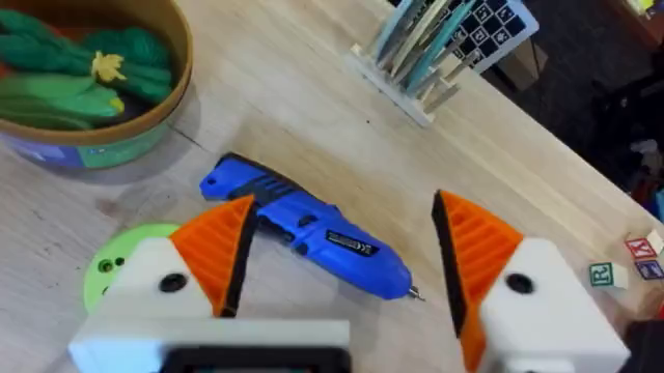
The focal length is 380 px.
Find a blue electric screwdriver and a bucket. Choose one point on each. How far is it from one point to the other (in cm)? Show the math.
Blue electric screwdriver: pixel (307, 222), depth ≈ 31.8 cm
Bucket: pixel (100, 148), depth ≈ 24.1 cm
Difference in the image plane ≈ 13.7 cm
Depth difference = 31.8 − 24.1 = 7.7 cm
Distance = √(difference in the image plane² + depth difference²) = √(13.7² + 7.7²) = 15.7 cm
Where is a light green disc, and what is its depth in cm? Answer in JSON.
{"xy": [114, 253], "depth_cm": 27.2}
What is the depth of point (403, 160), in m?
0.43
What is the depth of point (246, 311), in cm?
31.4
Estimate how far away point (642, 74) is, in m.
2.62
